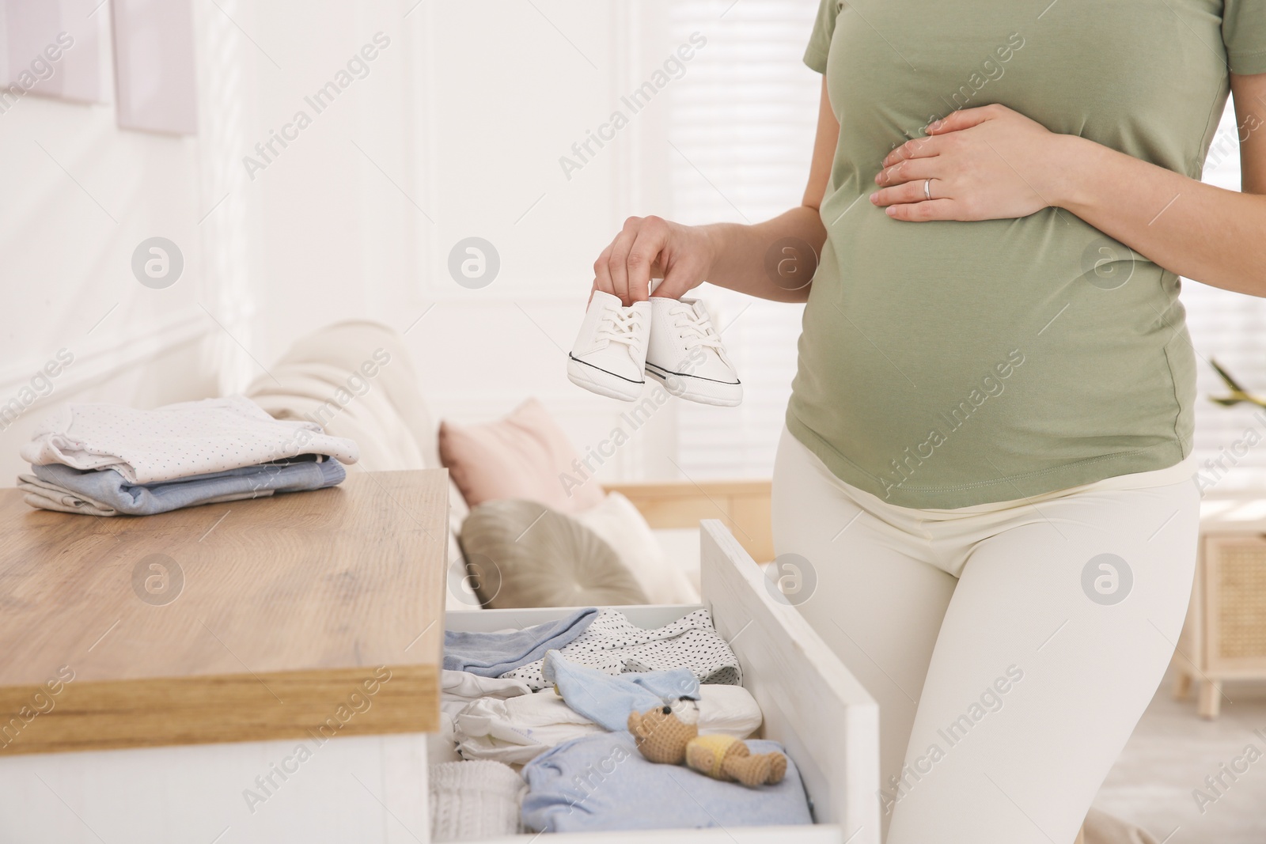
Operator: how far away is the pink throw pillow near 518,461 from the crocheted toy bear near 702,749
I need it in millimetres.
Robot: The straight-line distance between the crocheted toy bear near 702,749 and the pink throw pillow near 518,461 is 1497 mm.
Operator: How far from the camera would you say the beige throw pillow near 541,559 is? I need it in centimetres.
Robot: In this image, the depth of the beige throw pillow near 541,559 is roughly 215.1 cm.
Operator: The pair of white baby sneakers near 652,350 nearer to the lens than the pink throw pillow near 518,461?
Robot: yes
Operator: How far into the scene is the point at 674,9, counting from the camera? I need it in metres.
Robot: From the viewpoint of this photo, the point at 674,9 is 3.509 m away.
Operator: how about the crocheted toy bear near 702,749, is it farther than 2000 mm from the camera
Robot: no
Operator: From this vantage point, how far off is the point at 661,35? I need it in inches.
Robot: Seen from the camera, the point at 661,35 lies at a depth of 137.8 in.
